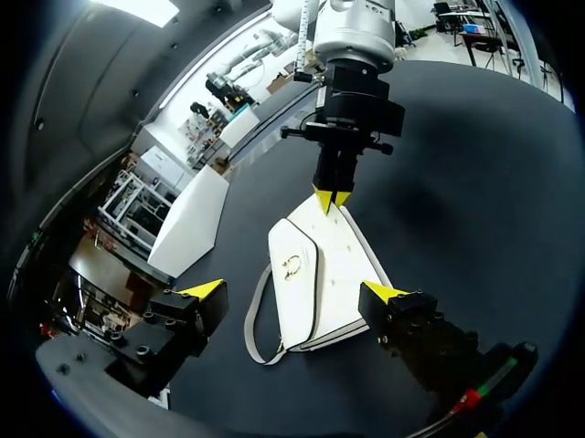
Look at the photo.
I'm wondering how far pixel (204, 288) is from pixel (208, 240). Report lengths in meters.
0.517
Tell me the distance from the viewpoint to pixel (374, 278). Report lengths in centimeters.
16.2
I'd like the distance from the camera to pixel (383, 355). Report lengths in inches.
5.9
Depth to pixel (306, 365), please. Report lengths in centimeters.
19.5
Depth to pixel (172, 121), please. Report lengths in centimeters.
419.0
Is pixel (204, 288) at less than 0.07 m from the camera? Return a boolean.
false
